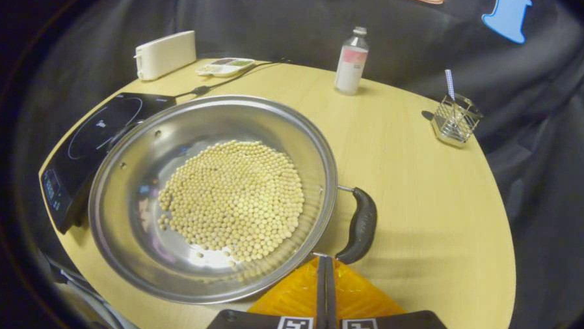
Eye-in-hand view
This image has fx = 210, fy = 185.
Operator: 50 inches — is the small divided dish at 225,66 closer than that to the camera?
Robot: Yes.
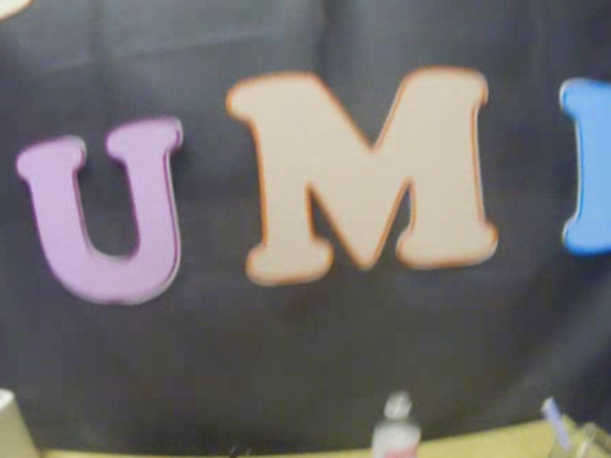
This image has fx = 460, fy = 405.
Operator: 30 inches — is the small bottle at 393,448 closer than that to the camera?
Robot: Yes.
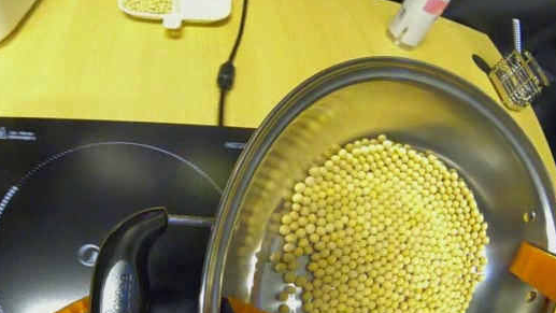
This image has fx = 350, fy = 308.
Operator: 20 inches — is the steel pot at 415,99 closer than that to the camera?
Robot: Yes.
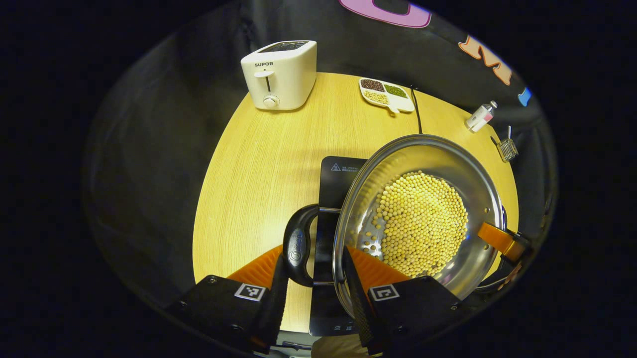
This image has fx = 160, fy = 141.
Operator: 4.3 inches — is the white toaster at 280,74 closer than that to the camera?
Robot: No.
